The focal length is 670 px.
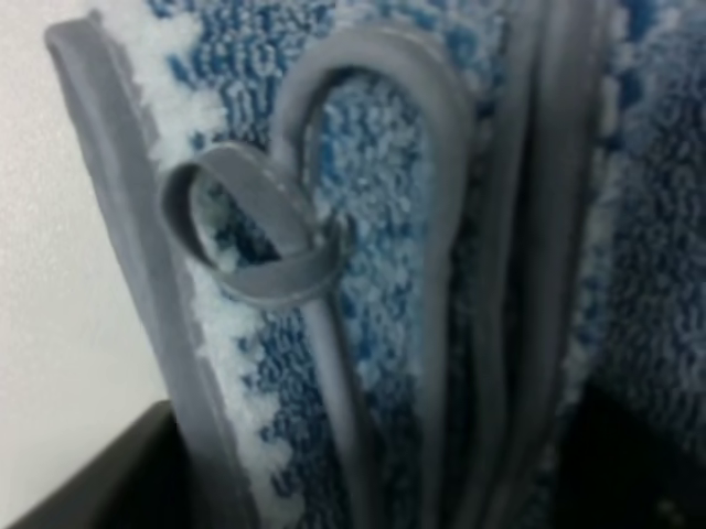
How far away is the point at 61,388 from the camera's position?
12.5cm

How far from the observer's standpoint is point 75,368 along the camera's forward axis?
0.124 metres

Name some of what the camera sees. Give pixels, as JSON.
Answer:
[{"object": "smooth grey hem", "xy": [122, 220]}]

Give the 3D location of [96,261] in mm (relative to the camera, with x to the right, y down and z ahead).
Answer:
(-45, 0, 119)

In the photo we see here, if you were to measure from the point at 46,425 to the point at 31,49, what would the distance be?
67mm

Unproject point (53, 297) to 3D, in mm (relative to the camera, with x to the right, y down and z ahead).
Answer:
(-53, 6, 120)

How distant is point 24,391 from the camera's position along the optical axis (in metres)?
0.123

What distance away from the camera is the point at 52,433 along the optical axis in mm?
126

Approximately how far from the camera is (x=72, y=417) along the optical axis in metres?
0.126

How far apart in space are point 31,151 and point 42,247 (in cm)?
1.6

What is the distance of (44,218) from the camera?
0.115 meters

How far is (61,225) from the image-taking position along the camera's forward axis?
0.381 ft

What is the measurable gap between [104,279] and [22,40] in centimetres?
4.1

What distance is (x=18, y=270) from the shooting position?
0.117m
